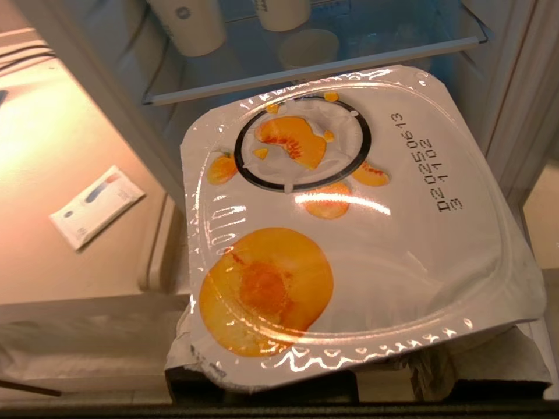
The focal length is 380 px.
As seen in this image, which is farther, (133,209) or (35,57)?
(35,57)

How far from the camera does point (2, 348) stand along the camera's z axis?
3.459 ft

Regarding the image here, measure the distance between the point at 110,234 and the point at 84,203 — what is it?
0.272 ft

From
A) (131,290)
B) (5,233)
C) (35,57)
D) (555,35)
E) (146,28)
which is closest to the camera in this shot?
(555,35)

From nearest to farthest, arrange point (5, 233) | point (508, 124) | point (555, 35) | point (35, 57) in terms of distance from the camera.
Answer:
point (555, 35)
point (508, 124)
point (5, 233)
point (35, 57)

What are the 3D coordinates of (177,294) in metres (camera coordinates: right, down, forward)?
(-0.128, 0.107, 0.485)

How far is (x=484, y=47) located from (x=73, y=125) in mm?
705

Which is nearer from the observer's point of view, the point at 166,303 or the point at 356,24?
the point at 356,24

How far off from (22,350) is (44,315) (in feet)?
2.093

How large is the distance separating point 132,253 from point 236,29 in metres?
0.325

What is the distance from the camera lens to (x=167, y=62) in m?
0.396

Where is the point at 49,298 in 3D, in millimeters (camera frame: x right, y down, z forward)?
(-309, 120, 524)

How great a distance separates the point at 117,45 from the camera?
329 millimetres

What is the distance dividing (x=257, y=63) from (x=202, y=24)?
2.44 inches

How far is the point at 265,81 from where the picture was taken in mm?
334

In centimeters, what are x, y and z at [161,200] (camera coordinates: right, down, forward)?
(-17.6, -1.3, 57.5)

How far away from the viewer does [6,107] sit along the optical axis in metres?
0.825

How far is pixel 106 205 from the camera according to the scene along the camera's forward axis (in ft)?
1.923

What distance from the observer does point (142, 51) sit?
361mm

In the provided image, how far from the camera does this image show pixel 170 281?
19.48 inches

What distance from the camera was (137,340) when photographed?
37.81 inches

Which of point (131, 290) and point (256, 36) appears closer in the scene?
point (256, 36)

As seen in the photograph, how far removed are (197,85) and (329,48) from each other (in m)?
0.137
